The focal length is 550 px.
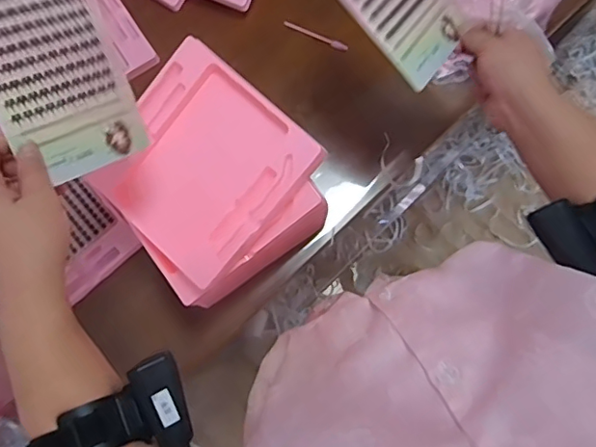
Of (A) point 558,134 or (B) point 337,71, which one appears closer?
(A) point 558,134

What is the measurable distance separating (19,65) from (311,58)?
1.422 feet

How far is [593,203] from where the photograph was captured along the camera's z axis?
460 mm

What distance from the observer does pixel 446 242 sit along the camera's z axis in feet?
4.98

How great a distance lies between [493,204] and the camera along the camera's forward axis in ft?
5.37

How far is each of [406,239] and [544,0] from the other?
849 millimetres

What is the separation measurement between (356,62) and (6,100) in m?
0.48

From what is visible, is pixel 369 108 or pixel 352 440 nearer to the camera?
pixel 352 440

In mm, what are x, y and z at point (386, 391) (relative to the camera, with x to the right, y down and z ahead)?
(53, 101, 328)

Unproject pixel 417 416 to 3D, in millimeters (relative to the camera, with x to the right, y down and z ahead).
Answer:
(66, 106, 301)

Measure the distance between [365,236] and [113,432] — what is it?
3.861 feet

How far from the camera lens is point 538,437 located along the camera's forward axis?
0.26 m

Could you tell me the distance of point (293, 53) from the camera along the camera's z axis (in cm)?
76.8

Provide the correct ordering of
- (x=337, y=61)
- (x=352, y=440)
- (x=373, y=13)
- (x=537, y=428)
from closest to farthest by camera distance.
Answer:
(x=537, y=428), (x=352, y=440), (x=373, y=13), (x=337, y=61)

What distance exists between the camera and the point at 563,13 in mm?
1150

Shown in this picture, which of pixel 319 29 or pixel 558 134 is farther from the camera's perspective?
pixel 319 29

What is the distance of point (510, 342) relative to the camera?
31.8cm

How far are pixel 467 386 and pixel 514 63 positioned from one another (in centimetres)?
33.1

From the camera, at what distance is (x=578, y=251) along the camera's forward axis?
1.492 ft

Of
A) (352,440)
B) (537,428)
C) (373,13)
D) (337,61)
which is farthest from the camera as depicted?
(337,61)

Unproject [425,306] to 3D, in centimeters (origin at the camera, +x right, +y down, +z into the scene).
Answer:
(9.1, 6.0, 39.1)

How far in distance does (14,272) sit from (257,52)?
19.46 inches

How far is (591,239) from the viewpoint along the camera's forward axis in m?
0.45
